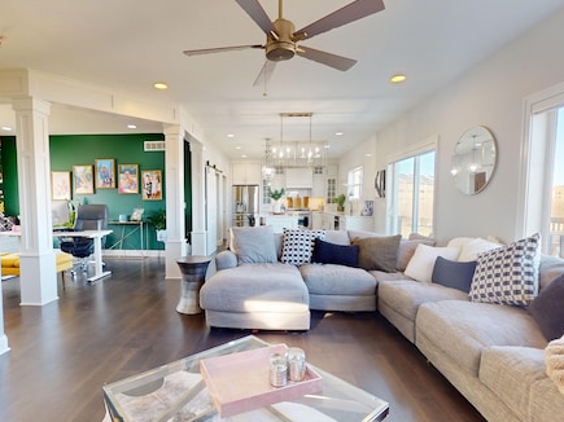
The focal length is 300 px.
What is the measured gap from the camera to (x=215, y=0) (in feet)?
7.18

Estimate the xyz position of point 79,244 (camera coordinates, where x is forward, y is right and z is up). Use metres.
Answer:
(4.40, -3.18, -0.52)

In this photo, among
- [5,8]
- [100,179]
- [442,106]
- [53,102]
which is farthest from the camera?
[100,179]

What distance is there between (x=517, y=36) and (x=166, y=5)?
300 cm

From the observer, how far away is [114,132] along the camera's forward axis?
601 cm

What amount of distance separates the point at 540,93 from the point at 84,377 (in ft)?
13.6

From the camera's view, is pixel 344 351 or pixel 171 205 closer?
pixel 344 351

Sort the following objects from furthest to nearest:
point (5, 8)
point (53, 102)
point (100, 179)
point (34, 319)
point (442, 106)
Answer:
point (100, 179)
point (442, 106)
point (53, 102)
point (34, 319)
point (5, 8)

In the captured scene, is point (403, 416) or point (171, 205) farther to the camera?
point (171, 205)

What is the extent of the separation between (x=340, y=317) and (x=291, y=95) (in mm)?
2863

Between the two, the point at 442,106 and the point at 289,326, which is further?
the point at 442,106

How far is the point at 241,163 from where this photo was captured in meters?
10.0

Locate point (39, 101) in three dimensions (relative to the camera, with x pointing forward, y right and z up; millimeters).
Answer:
(3232, -2793, 1255)

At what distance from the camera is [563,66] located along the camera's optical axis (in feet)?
8.50

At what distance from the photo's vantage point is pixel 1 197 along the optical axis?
6052 mm

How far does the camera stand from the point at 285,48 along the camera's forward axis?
1971 mm

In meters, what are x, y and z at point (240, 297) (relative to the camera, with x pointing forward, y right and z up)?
(2.71, -0.39, -0.79)

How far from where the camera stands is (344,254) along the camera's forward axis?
3.71 meters

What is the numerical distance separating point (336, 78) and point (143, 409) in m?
3.59

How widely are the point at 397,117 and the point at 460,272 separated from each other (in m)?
3.36

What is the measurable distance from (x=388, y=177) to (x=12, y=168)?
26.0 ft

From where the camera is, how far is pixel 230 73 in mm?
3340

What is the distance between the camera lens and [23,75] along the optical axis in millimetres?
3111
